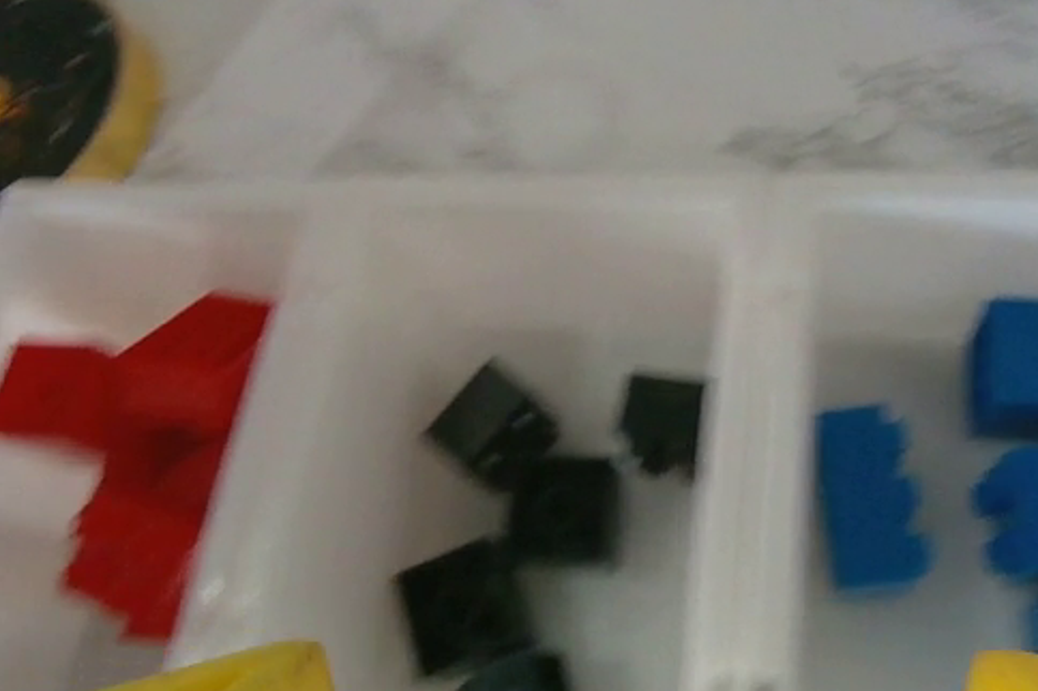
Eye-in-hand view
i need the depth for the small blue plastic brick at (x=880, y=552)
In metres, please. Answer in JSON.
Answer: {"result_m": 0.219}
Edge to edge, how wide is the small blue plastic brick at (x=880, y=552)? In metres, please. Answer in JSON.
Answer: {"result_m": 0.025}
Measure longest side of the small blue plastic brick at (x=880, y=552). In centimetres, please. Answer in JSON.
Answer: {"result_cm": 4.8}
